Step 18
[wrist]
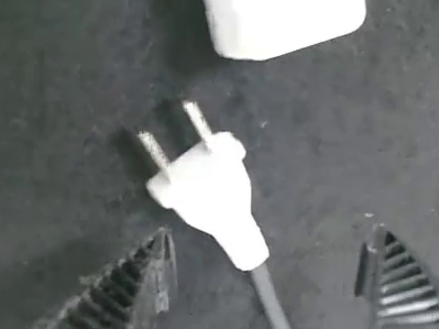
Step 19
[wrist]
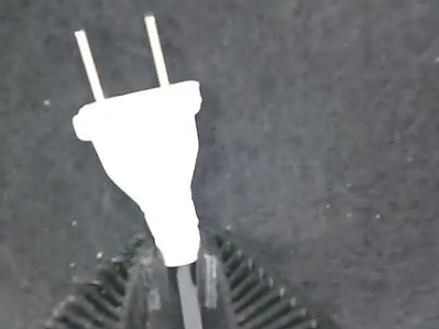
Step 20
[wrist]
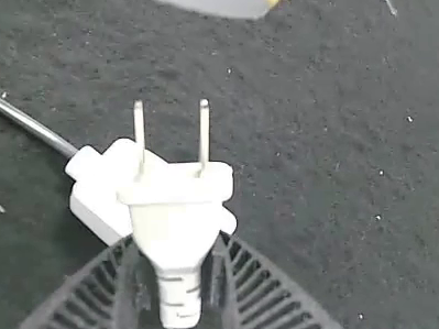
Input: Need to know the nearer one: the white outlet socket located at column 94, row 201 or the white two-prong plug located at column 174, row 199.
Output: the white two-prong plug
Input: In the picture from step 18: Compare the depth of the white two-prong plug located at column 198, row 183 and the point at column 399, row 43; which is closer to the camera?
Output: the white two-prong plug located at column 198, row 183
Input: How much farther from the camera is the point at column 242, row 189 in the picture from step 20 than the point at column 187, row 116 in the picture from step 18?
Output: 66 millimetres
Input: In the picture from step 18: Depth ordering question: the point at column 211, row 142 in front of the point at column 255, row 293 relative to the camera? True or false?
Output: true
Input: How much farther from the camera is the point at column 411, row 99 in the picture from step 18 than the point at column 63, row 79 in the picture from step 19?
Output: 64 millimetres
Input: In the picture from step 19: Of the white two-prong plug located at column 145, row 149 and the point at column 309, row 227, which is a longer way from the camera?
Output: the point at column 309, row 227
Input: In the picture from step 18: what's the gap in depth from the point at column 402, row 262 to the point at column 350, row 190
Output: 50 millimetres
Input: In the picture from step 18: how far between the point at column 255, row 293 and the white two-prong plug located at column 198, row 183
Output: 56 millimetres
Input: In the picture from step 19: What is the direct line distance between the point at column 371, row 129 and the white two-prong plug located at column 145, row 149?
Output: 51 millimetres
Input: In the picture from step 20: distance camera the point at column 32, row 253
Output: 158 millimetres
